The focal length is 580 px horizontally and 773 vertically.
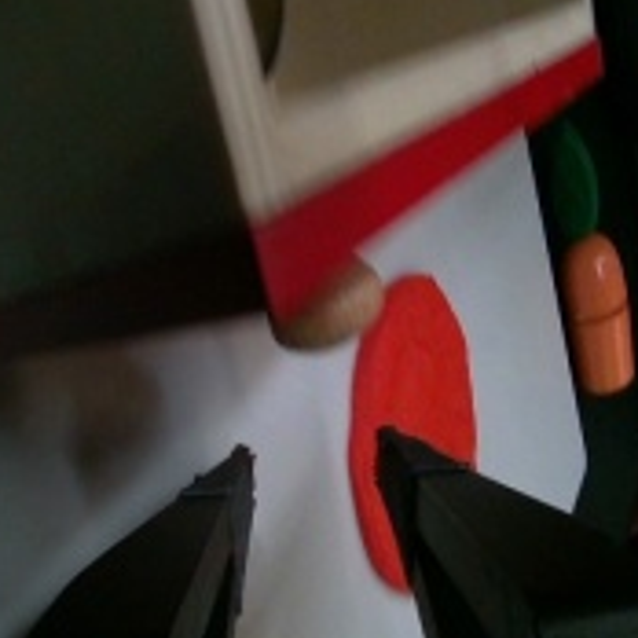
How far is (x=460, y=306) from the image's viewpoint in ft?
0.845

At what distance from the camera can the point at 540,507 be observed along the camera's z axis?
0.320 feet

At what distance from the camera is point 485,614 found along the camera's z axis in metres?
0.086

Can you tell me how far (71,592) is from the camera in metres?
0.080

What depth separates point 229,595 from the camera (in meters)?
0.116

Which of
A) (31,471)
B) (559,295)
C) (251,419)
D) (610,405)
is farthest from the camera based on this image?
(610,405)

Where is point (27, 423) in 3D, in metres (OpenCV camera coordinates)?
(-0.060, 0.016, 0.116)

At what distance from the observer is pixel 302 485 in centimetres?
17.4

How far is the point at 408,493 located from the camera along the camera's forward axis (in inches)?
4.76

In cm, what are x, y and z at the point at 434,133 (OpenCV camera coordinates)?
(1.4, -1.6, 6.9)

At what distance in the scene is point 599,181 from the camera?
45.0cm

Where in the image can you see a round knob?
(324, 309)

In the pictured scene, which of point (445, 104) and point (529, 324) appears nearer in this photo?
point (445, 104)

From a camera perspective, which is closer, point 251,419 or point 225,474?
point 225,474

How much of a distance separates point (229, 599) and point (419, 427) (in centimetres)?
11.6

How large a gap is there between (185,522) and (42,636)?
33 mm

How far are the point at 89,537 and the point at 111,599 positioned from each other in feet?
0.164

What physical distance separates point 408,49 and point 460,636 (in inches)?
3.69
